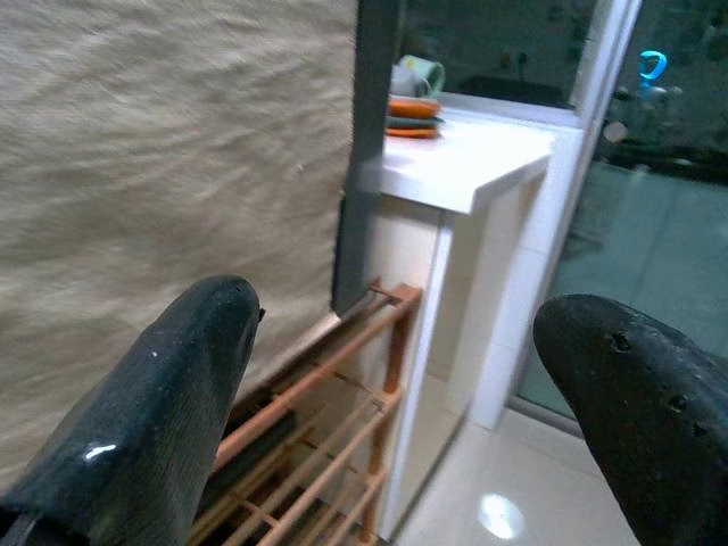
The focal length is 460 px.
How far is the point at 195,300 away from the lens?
3.14 inches

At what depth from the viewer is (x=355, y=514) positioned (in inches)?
28.08

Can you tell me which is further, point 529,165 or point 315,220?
point 529,165

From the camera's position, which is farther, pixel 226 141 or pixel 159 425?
pixel 226 141

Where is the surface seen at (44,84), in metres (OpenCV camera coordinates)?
(-0.131, -0.075, 0.187)

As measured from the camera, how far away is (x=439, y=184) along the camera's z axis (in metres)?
0.56

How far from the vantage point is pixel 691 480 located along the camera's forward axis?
62 millimetres

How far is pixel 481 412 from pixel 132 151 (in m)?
1.09

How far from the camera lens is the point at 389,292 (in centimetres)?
61.0

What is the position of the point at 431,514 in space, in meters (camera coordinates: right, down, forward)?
(0.145, 0.522, 0.948)

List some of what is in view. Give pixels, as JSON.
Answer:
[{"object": "white counter", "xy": [478, 158]}]

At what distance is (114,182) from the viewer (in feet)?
0.72

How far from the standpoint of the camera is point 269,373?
0.38 meters

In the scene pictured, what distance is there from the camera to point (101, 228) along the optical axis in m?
0.22

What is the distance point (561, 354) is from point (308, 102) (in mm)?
282

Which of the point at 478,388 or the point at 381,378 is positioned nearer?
the point at 381,378

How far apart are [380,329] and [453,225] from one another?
16.8 cm

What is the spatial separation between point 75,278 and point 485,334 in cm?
93.4
